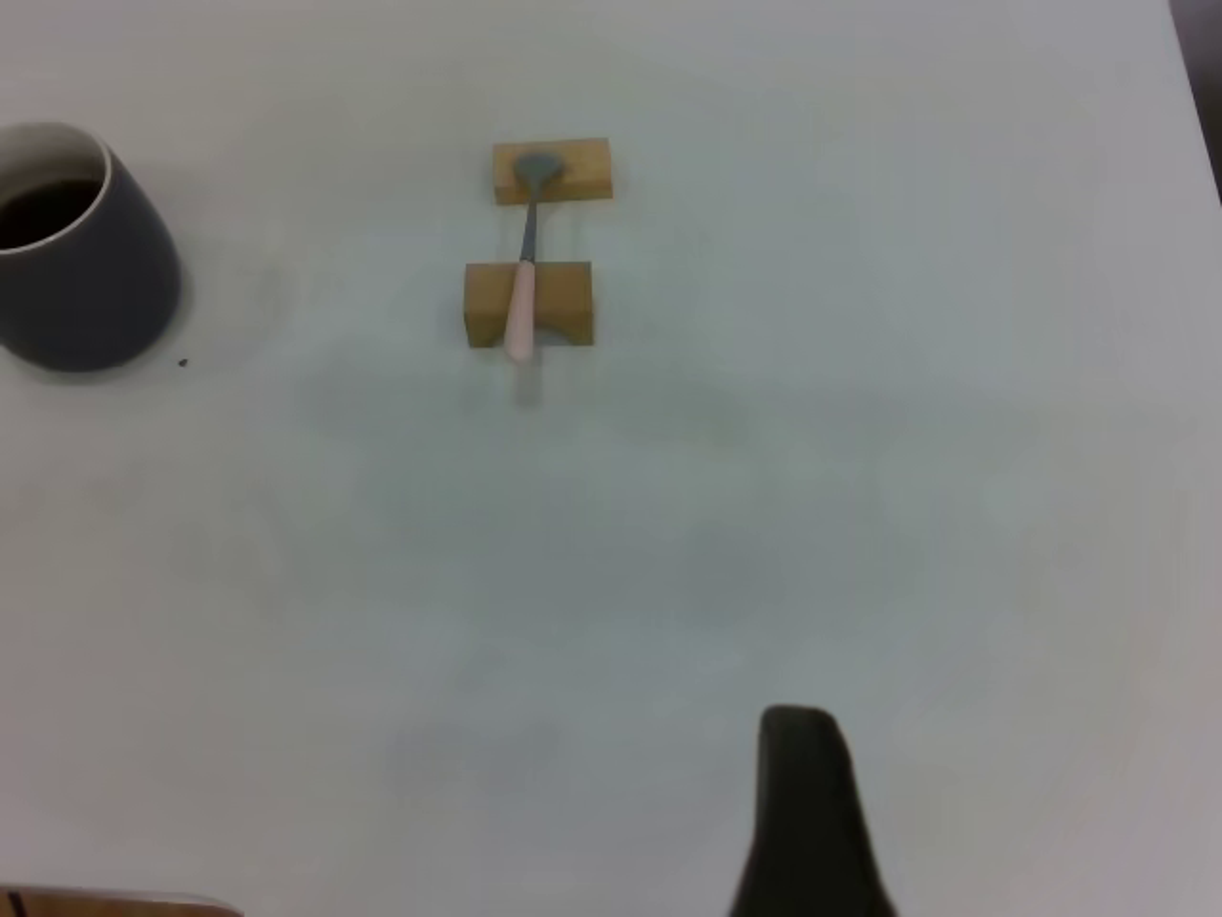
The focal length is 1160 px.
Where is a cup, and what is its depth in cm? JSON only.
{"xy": [90, 281], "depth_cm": 47.8}
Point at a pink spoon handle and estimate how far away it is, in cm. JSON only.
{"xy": [520, 329], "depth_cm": 48.9}
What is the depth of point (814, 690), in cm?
44.0
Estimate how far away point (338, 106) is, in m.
0.590
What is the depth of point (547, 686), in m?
0.443
